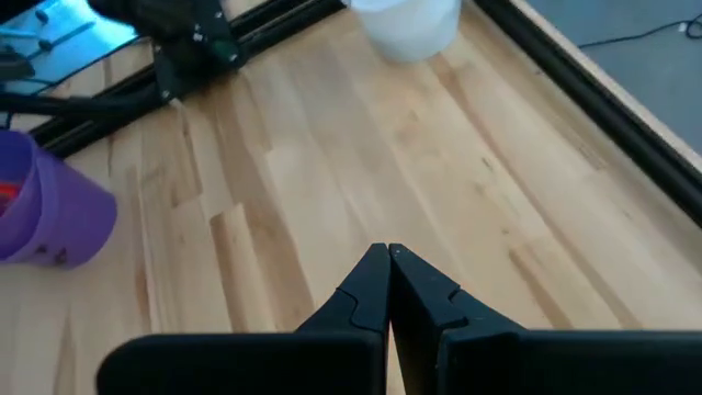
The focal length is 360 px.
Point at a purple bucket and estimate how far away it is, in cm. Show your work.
Position in the image: (59, 217)
Edge pixels: (14, 199), (114, 199)
Apparent size = 114 − 14 = 100 px
True size ≈ 11.0 cm
Depth = focal length × true size ÷ apparent size = 360 × 11.0 ÷ 100 = 39.6 cm
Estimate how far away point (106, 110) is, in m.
0.494
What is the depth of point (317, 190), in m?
0.391
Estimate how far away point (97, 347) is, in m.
0.380
